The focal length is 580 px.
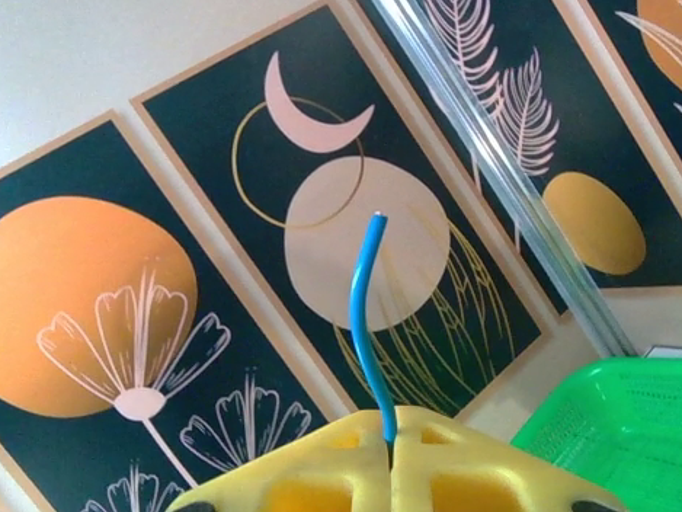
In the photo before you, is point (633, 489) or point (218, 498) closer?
point (218, 498)

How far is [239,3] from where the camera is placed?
791 millimetres

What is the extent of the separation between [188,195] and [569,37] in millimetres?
514

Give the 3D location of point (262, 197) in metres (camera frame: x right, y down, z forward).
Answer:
(-0.106, -0.081, 0.787)

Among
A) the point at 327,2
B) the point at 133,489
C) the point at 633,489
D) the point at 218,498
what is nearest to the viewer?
the point at 218,498

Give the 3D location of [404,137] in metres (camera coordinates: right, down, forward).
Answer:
(0.098, -0.180, 0.861)

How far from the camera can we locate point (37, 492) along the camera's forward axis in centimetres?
68.3

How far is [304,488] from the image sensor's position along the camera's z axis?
0.073 m

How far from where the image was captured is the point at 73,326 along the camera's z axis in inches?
27.73

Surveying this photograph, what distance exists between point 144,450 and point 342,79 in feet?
1.842

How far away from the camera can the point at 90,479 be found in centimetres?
70.1

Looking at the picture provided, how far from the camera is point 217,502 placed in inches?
2.63

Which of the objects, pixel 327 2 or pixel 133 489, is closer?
pixel 133 489

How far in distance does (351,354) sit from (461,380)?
7.08 inches

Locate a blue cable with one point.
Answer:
[359,312]

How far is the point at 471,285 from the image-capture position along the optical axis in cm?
87.7

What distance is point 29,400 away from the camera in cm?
68.6

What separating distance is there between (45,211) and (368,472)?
0.725m
